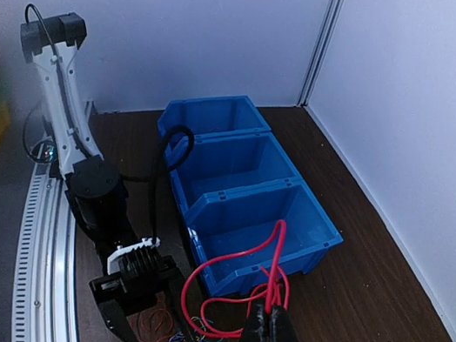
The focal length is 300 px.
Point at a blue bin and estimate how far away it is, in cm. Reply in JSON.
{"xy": [247, 161], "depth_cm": 70.0}
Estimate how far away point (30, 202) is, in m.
0.50
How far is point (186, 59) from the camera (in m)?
0.81
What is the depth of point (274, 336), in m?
0.07
